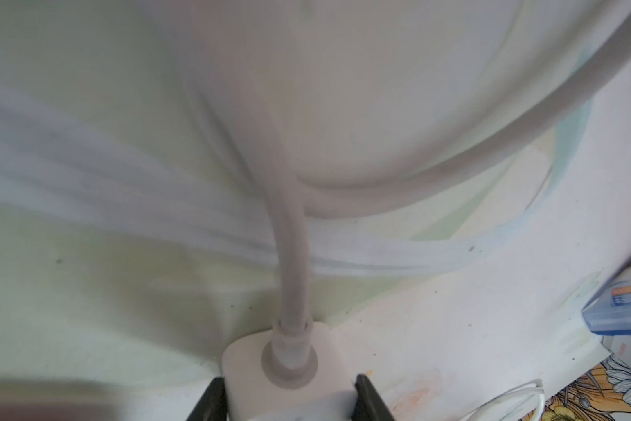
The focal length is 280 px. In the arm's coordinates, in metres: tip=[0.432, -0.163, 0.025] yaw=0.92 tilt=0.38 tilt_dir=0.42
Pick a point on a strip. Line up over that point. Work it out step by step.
Strip: pixel (289, 399)
Going straight down, the gripper lands at: (291, 393)
Offset right in the picture ≈ -0.003 m
Offset up in the picture ≈ 0.014 m (as if seen from straight overhead; perspective puts the point's pixel below the landing spot)
Picture right, in the arm's axes = (cos(yaw), sin(yaw)) = (cos(0.92), sin(0.92)) = (0.606, 0.796)
Picture up, in the arm's axes = (-sin(yaw), cos(yaw)) = (-0.796, 0.606)
Move = offset right × picture right + offset up × picture up = -0.003 × (0.606, 0.796) + 0.014 × (-0.796, 0.606) = (-0.013, 0.006) m
Goal = tip + move = (0.432, -0.163) + (-0.013, 0.006) = (0.419, -0.157) m
Distance to move = √((-0.013)² + 0.006²) = 0.014 m
Lined up before moving (within 0.02 m)? 0.014 < 0.02, so yes
